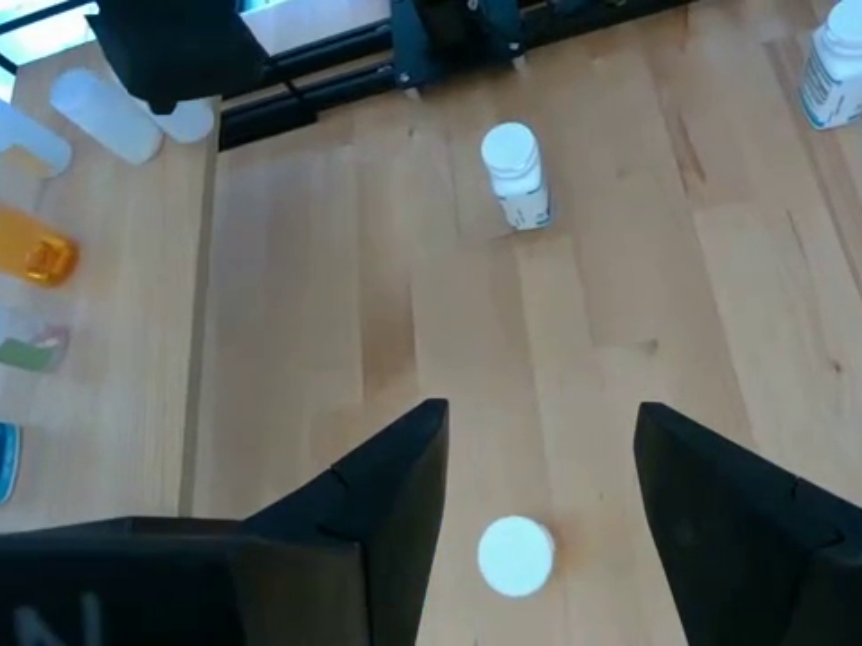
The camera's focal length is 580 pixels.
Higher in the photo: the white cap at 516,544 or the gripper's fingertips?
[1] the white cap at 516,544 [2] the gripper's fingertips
2

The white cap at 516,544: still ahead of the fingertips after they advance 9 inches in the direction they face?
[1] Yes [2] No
2

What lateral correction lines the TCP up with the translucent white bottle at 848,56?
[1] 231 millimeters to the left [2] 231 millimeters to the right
2

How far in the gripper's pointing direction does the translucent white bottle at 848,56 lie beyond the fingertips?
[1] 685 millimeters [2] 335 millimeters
2

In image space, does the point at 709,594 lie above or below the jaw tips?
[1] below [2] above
1

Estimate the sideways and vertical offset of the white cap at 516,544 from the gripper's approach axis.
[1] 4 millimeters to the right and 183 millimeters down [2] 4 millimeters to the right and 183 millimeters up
1

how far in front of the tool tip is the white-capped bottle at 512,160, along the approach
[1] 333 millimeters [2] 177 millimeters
1

